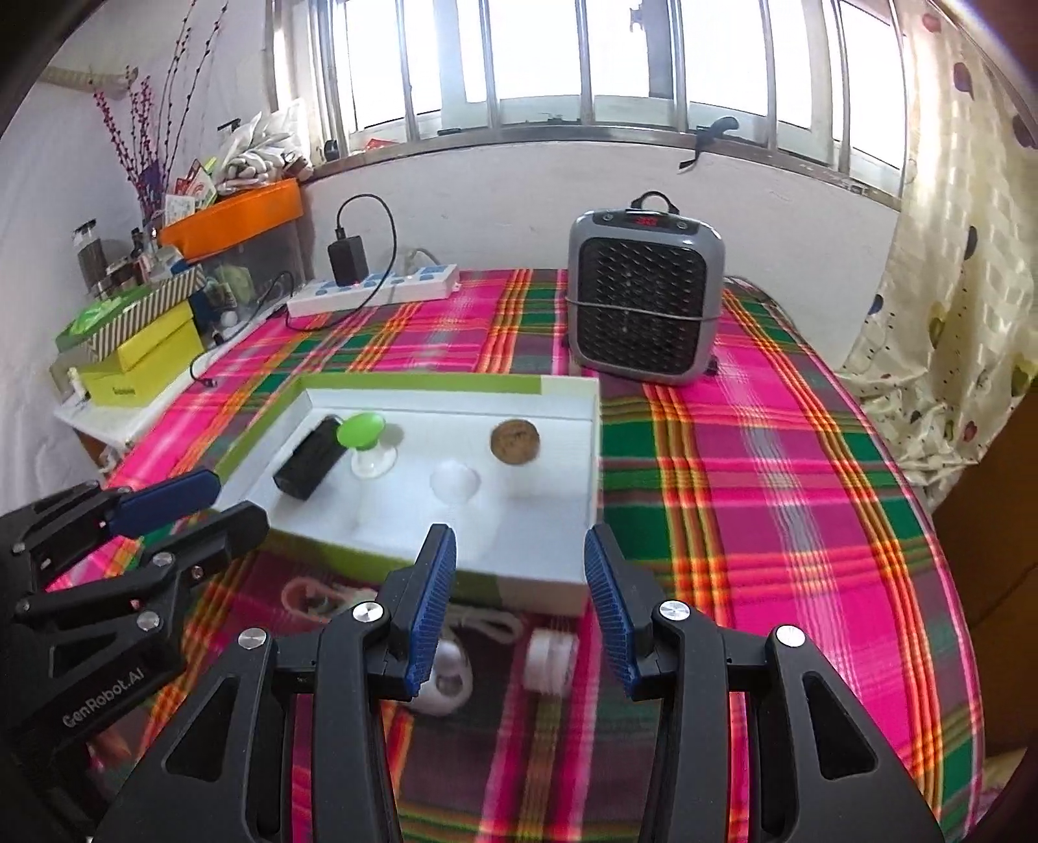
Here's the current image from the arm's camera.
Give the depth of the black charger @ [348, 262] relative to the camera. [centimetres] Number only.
47.3

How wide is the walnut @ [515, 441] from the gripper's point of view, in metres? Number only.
0.030

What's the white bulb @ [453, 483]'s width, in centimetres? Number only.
2.7

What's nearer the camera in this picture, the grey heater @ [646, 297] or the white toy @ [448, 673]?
white toy

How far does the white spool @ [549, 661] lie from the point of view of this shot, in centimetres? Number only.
13.4

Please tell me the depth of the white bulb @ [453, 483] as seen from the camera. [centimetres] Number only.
21.6

